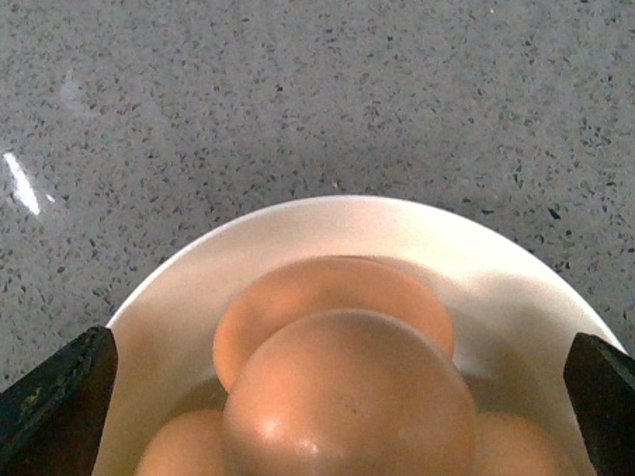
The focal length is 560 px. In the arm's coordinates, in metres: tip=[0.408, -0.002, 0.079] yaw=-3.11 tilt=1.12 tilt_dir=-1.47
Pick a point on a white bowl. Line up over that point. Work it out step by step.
White bowl: at (517, 315)
Spot straight below the gripper: (330, 348)
Gap right in the image ≈ 0.043 m
Gap up in the image ≈ 0.017 m
Image right, in the arm's axes = (cos(yaw), sin(yaw)) = (cos(-3.11), sin(-3.11)) = (-1.000, -0.032)
Image up, in the arm's axes = (-sin(yaw), cos(yaw)) = (0.032, -1.000)
Move = gap right × image right + gap up × image up = 0.043 × (-1.000, -0.032) + 0.017 × (0.032, -1.000) = (-0.042, -0.018) m
Goal = tip + move = (0.408, -0.002) + (-0.042, -0.018) = (0.366, -0.020) m
Distance to move = √((-0.042)² + (-0.018)²) = 0.046 m
Lined up before moving (within 0.02 m)? 0.046 ≥ 0.02, so no
